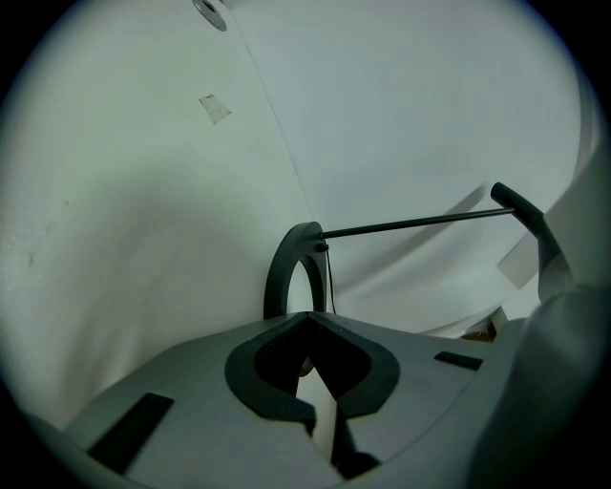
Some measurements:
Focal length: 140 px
1. From this vantage point, how far off is the spot at pixel (199, 262)? Answer in a sentence.
In camera coordinates, the spot at pixel (199, 262) has a depth of 5.9 centimetres.
2. Kindly provide the distance between the spot at pixel (428, 177) and the thin black rod seen at (420, 223). Answer in a sentence.
As the crow flies, the spot at pixel (428, 177) to the thin black rod seen at (420, 223) is 11.3 centimetres.
3. What's the z-distance of the thin black rod seen at (420, 223) from the camera? Answer in a sentence.
The depth of the thin black rod seen at (420, 223) is 17.0 centimetres.
4. If I'm looking through this camera, how far away is the spot at pixel (334, 265)? Answer in a sentence.
From the viewpoint of this photo, the spot at pixel (334, 265) is 35.8 centimetres away.
5. Is the separation between the spot at pixel (294, 233) and the camera under 40 centimetres? Return a boolean.
True
6. How far back from the lens is the spot at pixel (252, 190)? Answer in a sentence.
Measured from the camera, the spot at pixel (252, 190) is 11.0 centimetres away.
7. what is distance of the spot at pixel (435, 283) to the camera
Answer in a sentence.
Looking through the camera, the spot at pixel (435, 283) is about 36.4 centimetres away.
